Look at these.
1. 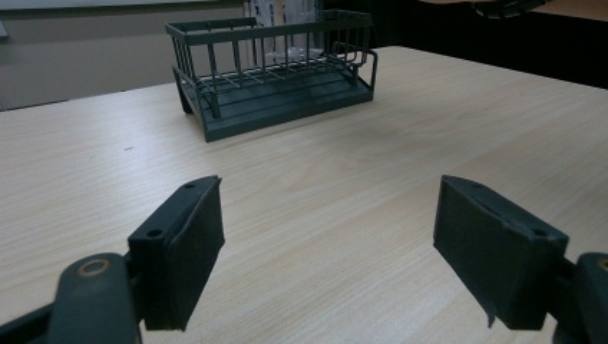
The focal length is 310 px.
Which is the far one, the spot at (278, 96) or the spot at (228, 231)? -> the spot at (278, 96)
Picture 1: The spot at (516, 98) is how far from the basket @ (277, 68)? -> 35.5 cm
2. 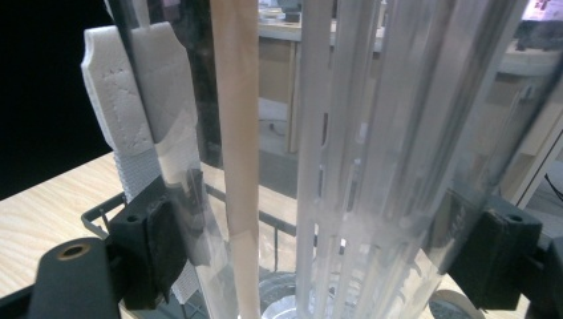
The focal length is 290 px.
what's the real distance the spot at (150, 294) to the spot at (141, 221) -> 1.9 cm
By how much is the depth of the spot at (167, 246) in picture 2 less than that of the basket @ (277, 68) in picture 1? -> 35.4 cm
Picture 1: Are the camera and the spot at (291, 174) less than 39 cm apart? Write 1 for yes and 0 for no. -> 1
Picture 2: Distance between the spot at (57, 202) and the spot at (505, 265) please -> 48.7 cm
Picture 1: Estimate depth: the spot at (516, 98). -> 45.7 cm
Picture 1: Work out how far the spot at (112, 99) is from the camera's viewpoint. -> 45.3 cm
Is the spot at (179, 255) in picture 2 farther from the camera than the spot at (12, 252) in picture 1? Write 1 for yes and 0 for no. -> 0
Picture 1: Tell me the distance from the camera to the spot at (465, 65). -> 61.7 cm
